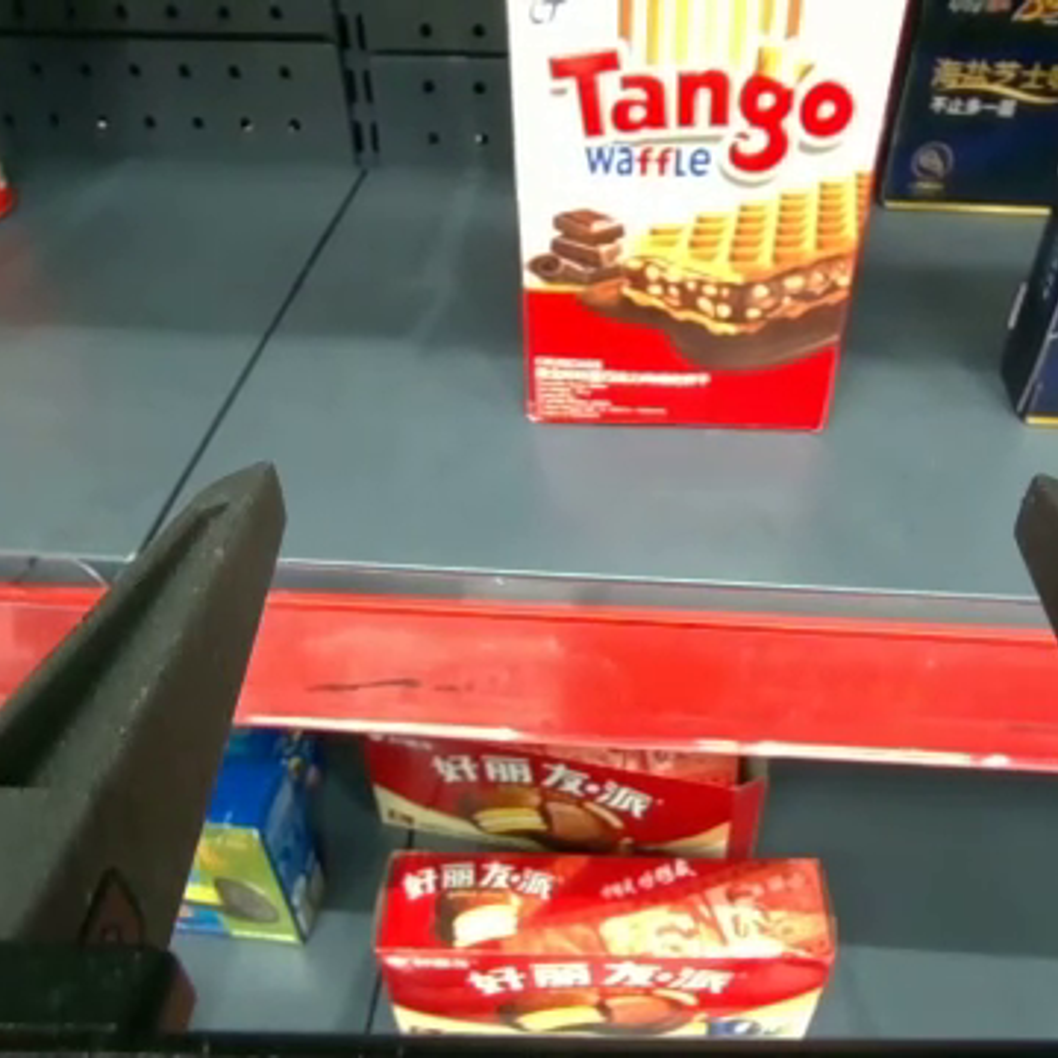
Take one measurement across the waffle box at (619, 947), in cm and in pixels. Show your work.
Actual size ~ 24.3 cm
Edges: (377, 941), (833, 953)
Size in the image = sqrt((833 - 377)**2 + (953 - 941)**2) = 456 px
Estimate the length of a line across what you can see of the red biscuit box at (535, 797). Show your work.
Actual size ~ 25.6 cm
Edges: (374, 787), (758, 812)
Size in the image = sqrt((758 - 374)**2 + (812 - 787)**2) = 385 px
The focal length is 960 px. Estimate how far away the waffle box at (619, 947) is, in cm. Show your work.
Depth = focal length * actual size / size in the image = 960 * 24.3 / 456 = 51.2 cm
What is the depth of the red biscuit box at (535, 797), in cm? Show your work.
Depth = focal length * actual size / size in the image = 960 * 25.6 / 385 = 63.8 cm
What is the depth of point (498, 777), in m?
0.610
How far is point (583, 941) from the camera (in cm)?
50.7
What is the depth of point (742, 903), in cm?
52.0
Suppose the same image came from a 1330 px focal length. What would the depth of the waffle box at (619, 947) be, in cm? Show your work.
Depth = focal length * actual size / size in the image = 1330 * 24.3 / 456 = 70.9 cm
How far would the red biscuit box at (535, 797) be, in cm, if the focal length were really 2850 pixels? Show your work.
Depth = focal length * actual size / size in the image = 2850 * 25.6 / 385 = 189.5 cm
